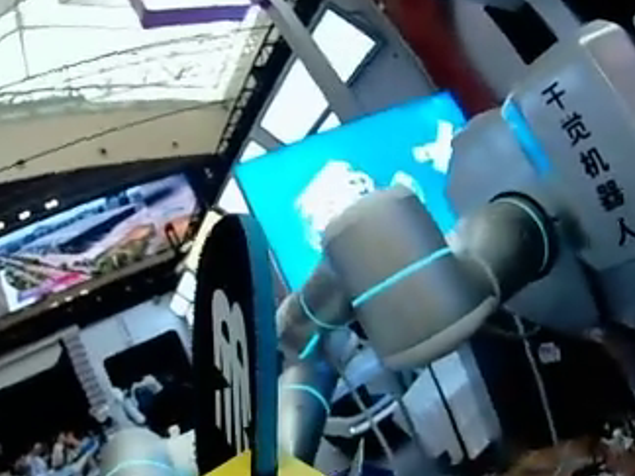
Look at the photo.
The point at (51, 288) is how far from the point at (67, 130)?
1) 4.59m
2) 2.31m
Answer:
2) 2.31m
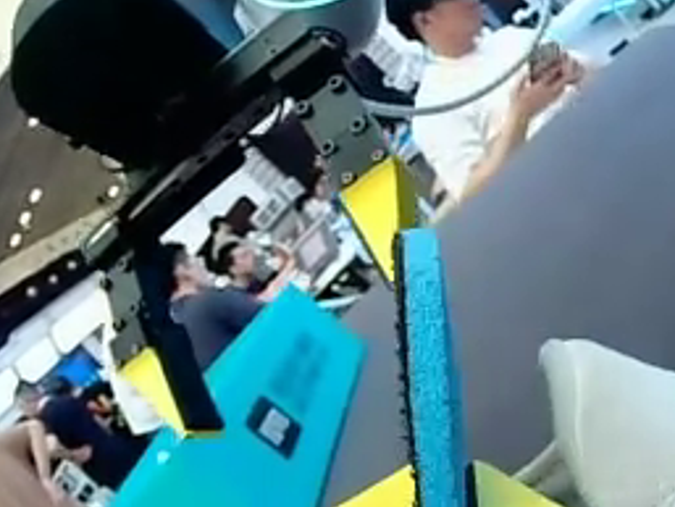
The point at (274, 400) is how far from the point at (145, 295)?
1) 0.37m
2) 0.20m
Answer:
1) 0.37m
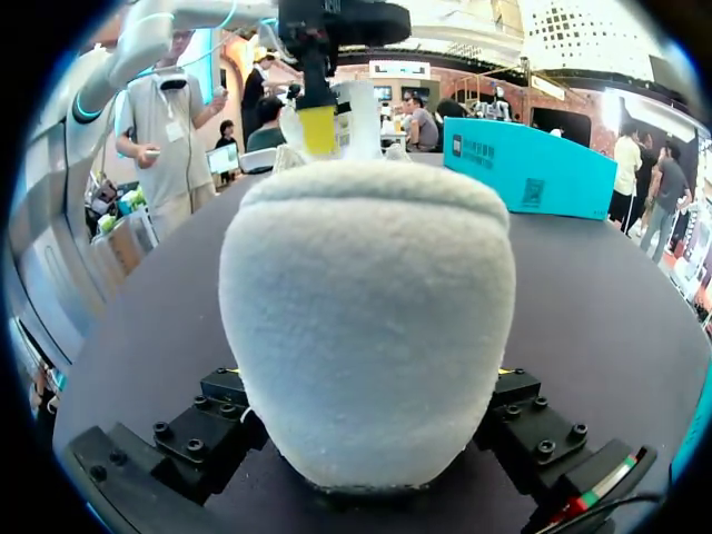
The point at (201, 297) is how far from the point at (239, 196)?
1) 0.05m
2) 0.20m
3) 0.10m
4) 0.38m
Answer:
4) 0.38m
